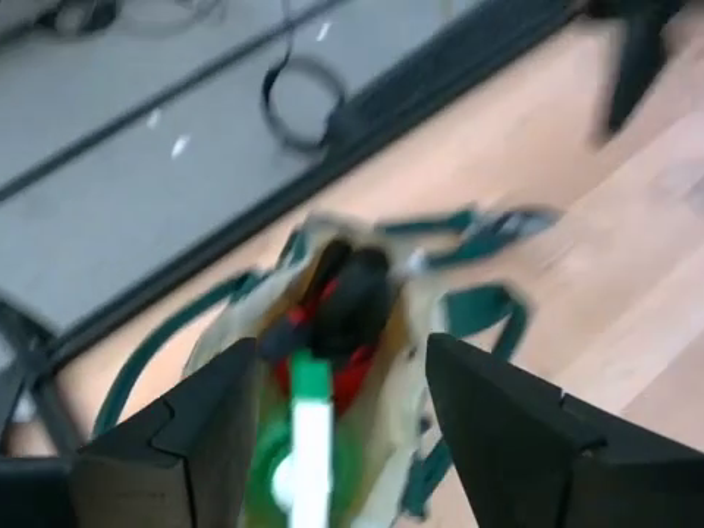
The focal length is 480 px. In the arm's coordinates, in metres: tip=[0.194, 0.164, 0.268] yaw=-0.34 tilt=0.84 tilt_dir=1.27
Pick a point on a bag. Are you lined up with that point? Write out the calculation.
Bag: at (390, 478)
Where the gripper would land if lowered straight down: (328, 468)
Offset right in the image ~ 0.028 m
Offset up in the image ~ -0.017 m
Image right, in the arm's axes = (cos(yaw), sin(yaw)) = (cos(-0.34), sin(-0.34)) = (0.943, -0.333)
Image up, in the arm's axes = (-sin(yaw), cos(yaw)) = (0.333, 0.943)
Move = offset right * image right + offset up * image up = 0.028 * (0.943, -0.333) + (-0.017) * (0.333, 0.943) = (0.021, -0.025) m
Target = tip + move = (0.194, 0.164) + (0.021, -0.025) = (0.215, 0.139) m
Distance to move = sqrt(0.021**2 + (-0.025)**2) = 0.033 m
Lined up (within 0.02 m)? 0.033 >= 0.02, so no
